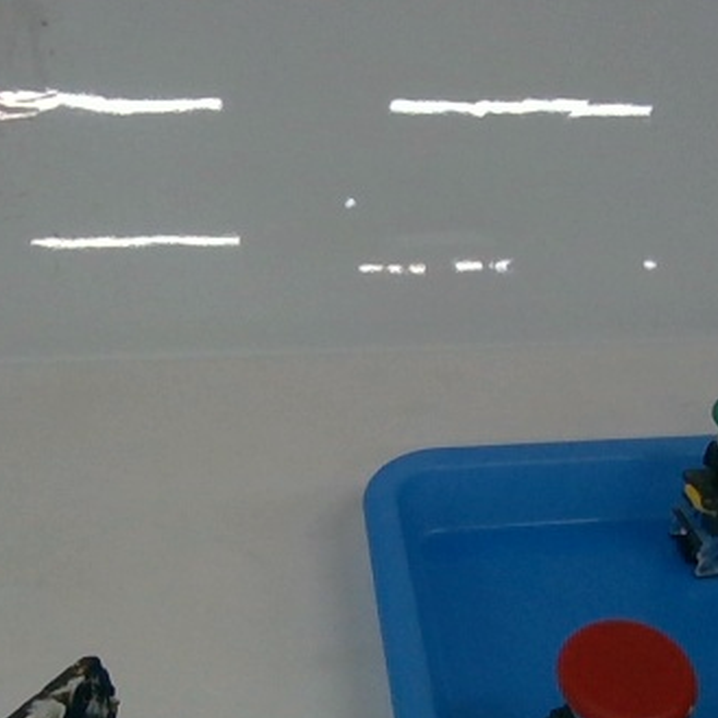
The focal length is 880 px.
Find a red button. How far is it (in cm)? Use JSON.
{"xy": [627, 686], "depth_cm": 23.7}
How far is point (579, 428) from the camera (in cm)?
46.3
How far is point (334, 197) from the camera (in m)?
0.494
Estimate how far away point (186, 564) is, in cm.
37.4
